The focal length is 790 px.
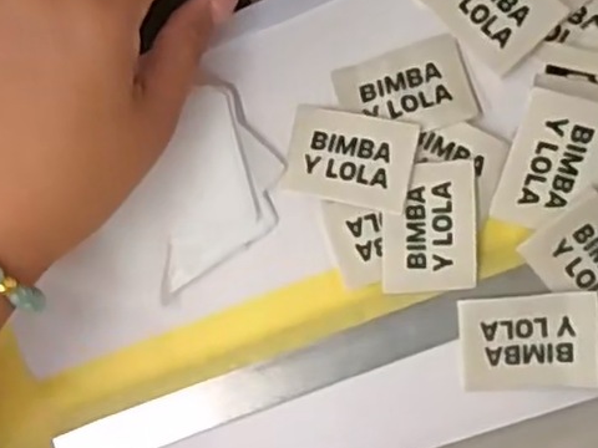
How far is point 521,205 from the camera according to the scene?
0.980 ft

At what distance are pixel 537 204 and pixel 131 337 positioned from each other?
164mm

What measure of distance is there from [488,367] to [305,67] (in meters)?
0.135

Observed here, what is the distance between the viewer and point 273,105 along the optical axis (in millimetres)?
314

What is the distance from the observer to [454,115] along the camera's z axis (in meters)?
0.306

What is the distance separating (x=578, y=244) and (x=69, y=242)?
18.4cm

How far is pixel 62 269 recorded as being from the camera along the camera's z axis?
306 mm

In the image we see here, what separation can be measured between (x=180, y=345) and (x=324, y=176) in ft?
0.283

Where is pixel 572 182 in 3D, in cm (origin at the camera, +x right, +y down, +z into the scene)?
(9.9, -1.5, 29.5)

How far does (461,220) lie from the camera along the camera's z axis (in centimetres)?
29.8

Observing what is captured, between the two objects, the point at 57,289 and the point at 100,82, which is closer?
the point at 100,82

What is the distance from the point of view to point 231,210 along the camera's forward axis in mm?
308

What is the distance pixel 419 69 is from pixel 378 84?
0.016m

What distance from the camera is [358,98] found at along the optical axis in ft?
1.022

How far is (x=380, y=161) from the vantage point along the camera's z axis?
303 mm

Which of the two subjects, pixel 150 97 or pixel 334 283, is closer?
pixel 150 97

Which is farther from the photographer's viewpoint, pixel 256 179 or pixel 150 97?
pixel 256 179

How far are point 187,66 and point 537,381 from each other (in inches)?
6.77

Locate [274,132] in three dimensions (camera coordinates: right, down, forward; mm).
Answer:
(-10, -35, 312)

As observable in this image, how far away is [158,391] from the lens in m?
0.306

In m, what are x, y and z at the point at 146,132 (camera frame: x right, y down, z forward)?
(-0.054, -0.032, 0.277)
